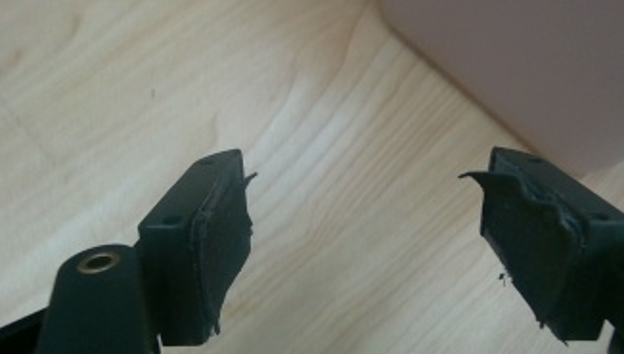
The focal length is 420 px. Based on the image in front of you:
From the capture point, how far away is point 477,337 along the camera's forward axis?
0.17 meters

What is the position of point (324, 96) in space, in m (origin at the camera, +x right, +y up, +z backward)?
(0.007, 0.040, -0.211)

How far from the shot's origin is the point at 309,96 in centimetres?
21.1

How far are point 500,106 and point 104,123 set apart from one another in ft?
0.62

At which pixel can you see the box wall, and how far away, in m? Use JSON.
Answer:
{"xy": [565, 48], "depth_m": 0.150}

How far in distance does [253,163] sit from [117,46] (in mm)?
98

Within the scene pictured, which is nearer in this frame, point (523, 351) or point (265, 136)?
point (523, 351)

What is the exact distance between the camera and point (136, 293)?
2.56 inches

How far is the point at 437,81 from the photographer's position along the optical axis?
21.5 cm

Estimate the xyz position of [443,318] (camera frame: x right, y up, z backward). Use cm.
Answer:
(5.6, -6.0, -17.1)

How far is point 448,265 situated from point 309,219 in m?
0.07

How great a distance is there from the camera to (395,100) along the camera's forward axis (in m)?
0.21

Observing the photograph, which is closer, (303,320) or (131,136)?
(303,320)

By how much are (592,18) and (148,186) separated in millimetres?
187

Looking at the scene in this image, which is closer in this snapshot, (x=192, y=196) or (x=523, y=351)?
(x=192, y=196)

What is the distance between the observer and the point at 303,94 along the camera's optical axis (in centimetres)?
21.2

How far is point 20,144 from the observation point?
7.90 inches

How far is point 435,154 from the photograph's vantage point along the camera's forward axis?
199 mm
